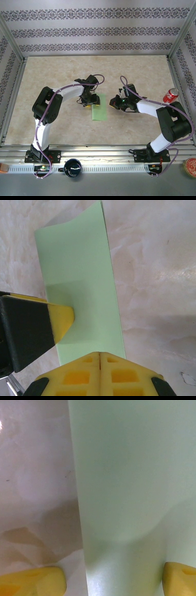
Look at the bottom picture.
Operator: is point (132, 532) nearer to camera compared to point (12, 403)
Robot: no
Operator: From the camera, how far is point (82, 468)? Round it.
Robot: 7 cm
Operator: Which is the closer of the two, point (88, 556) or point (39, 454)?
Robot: point (39, 454)
